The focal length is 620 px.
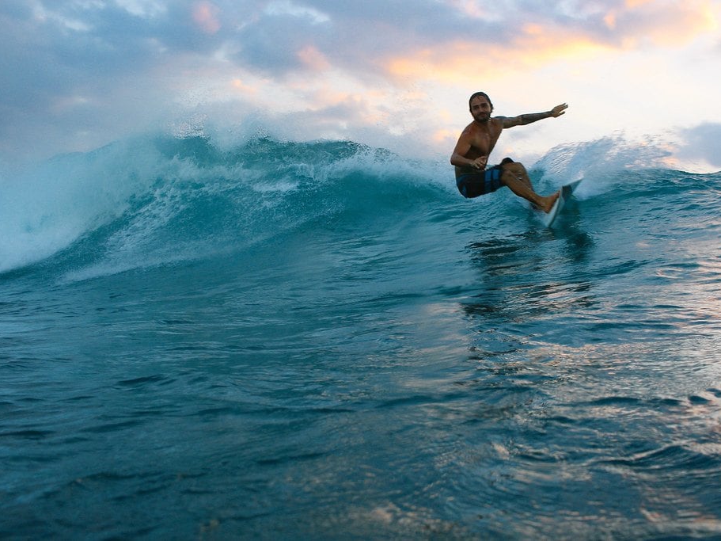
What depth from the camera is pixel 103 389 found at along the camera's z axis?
3.41 meters

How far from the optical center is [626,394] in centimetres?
248

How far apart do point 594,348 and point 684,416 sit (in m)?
0.97

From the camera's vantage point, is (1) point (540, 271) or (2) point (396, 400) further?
(1) point (540, 271)

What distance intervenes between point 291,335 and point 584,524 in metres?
3.04

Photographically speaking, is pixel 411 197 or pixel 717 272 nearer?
pixel 717 272

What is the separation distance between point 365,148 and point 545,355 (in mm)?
10004

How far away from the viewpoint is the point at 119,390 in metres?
3.36

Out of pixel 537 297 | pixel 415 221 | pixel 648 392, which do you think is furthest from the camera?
pixel 415 221

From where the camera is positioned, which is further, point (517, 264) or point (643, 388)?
point (517, 264)

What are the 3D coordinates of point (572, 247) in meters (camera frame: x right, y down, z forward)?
(2.13, -0.23, 6.23)

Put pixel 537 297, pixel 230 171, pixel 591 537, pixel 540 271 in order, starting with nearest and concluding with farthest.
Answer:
pixel 591 537, pixel 537 297, pixel 540 271, pixel 230 171

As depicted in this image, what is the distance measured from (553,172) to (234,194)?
231 inches

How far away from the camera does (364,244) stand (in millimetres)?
8711

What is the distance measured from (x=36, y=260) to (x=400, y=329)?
9605 mm

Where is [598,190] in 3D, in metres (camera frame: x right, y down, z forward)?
(3.35, -1.13, 8.73)

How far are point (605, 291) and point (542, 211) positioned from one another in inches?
131

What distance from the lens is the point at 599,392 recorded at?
99.1 inches

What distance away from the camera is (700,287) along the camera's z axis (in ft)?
14.3

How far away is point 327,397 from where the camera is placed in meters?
2.89

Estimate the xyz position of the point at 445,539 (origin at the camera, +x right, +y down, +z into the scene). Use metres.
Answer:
(0.22, 0.69, 1.59)

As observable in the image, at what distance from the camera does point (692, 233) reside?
6223mm

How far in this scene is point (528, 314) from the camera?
404cm
